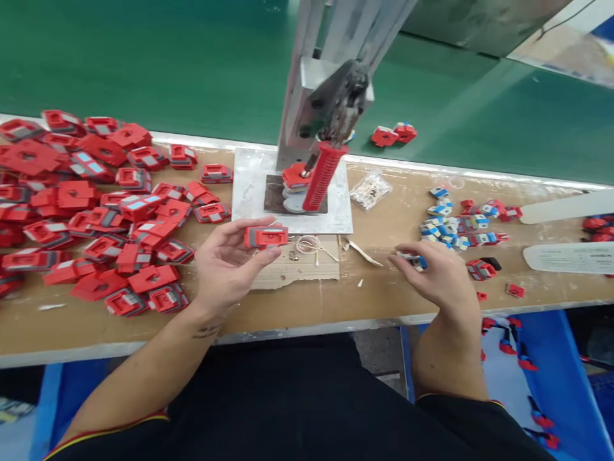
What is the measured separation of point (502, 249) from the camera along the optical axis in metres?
0.445

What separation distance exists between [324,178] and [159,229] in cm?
21.8

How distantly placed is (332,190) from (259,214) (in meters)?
0.140

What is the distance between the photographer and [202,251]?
0.206 meters

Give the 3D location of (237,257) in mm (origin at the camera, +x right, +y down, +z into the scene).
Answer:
(-84, 43, 241)

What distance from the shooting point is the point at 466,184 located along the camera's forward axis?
0.465m

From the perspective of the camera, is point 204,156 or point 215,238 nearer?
point 215,238

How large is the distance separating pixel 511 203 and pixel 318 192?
57.0 cm

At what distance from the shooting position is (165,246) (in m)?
0.269

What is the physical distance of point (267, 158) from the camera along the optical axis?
1.137ft

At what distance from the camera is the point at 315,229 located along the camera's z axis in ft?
1.085

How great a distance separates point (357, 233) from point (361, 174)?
157 mm

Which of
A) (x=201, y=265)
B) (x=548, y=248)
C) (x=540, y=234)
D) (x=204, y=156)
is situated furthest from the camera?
(x=540, y=234)

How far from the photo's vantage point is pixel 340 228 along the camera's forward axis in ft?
1.115

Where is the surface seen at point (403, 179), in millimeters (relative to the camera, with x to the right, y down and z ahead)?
(202, -142, 420)

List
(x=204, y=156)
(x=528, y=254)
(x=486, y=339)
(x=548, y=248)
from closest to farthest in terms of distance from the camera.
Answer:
(x=204, y=156), (x=548, y=248), (x=528, y=254), (x=486, y=339)

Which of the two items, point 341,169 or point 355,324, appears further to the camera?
point 341,169

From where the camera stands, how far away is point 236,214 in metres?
0.309

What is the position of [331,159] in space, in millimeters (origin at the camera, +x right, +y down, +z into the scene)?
(20, -75, 161)

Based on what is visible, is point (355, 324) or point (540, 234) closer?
point (355, 324)

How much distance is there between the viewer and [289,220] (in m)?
0.325

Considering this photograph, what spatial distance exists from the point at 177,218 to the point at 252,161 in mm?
170

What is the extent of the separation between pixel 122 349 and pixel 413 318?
1.450 feet
